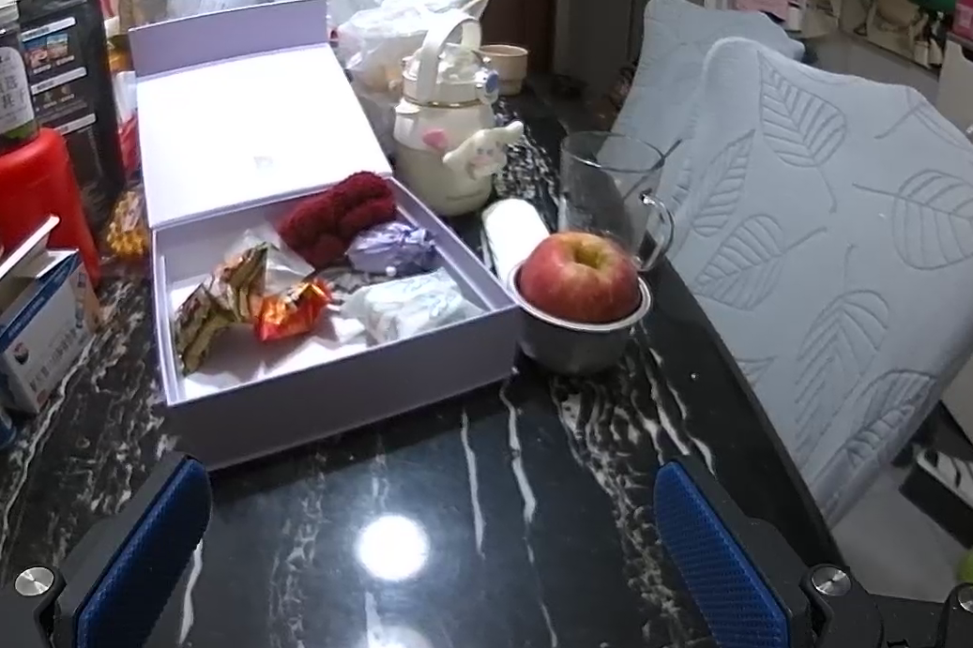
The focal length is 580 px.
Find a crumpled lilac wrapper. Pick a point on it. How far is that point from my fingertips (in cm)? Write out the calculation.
Where the fingertips would meet: at (437, 450), depth ~ 12.9 cm
Crumpled lilac wrapper: at (394, 248), depth ~ 43.9 cm
Forward = object depth - fingertip depth = 43.9 - 12.9 = 31.0 cm
Right of the fingertips ~ -3.1 cm
Down from the fingertips ~ -7.0 cm
Straight-line distance = sqrt(forward**2 + right**2 + down**2) = sqrt(31.0**2 + (-3.1)**2 + (-7.0)**2) = 31.9 cm
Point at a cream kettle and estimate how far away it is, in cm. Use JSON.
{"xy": [446, 121], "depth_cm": 50.0}
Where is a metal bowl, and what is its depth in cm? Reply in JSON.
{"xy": [576, 344], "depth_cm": 35.4}
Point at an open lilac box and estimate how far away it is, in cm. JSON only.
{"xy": [352, 402], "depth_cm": 33.5}
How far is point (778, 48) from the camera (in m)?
0.689
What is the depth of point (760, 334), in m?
0.483
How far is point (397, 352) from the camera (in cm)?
33.0
